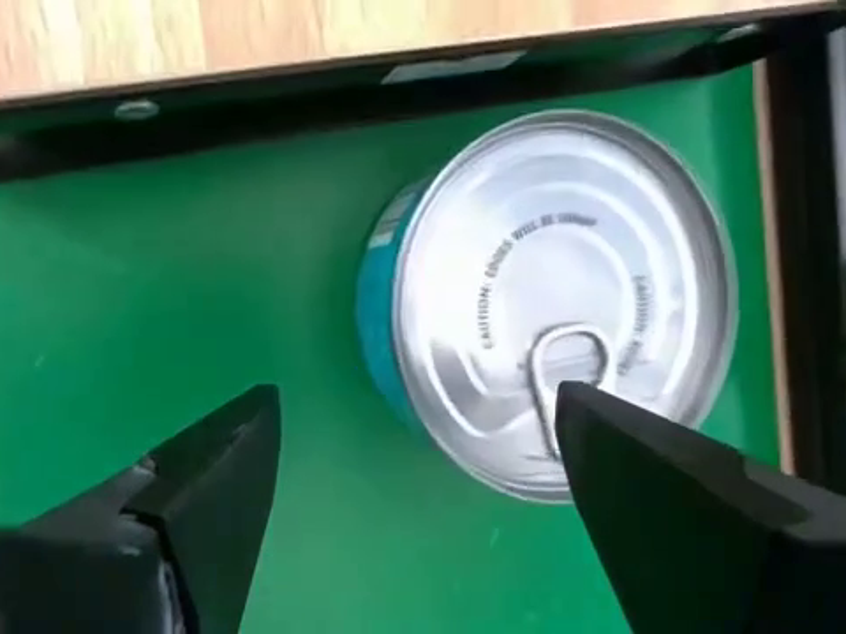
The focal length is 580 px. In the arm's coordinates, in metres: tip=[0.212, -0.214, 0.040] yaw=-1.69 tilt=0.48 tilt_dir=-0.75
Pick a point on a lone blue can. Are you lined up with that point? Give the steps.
Lone blue can: pixel (554, 302)
Going straight down, the gripper lands at: (348, 390)
Gap right in the image ≈ 0.040 m
Gap up in the image ≈ 0.022 m
Image right, in the arm's axes = (cos(yaw), sin(yaw)) = (cos(-1.69), sin(-1.69)) = (-0.119, -0.993)
Image up, in the arm's axes = (-sin(yaw), cos(yaw)) = (0.993, -0.119)
Move = gap right · image right + gap up · image up = 0.040 · (-0.119, -0.993) + 0.022 · (0.993, -0.119) = (0.017, -0.042) m
Target = tip + move = (0.212, -0.214) + (0.017, -0.042) = (0.229, -0.256) m
Length of the move = √(0.017² + (-0.042)²) = 0.045 m
Lined up (within 0.02 m)? 0.045 ≥ 0.02, so no
